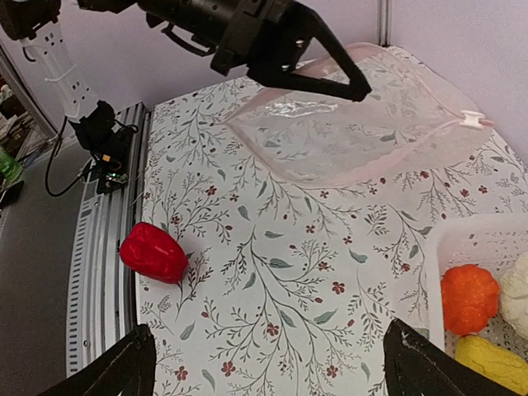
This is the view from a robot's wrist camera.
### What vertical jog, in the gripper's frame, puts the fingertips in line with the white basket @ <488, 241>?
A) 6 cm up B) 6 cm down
B)

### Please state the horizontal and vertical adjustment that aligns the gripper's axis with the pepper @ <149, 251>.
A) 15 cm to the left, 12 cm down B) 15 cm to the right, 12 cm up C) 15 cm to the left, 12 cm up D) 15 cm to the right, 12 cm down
A)

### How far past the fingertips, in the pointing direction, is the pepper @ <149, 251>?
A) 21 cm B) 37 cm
A)

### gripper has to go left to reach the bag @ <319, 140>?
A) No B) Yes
A)

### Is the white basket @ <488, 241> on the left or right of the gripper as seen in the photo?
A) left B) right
B)

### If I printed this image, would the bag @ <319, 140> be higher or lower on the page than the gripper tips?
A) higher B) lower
A)

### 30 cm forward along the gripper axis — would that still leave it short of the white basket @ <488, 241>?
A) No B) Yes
A)

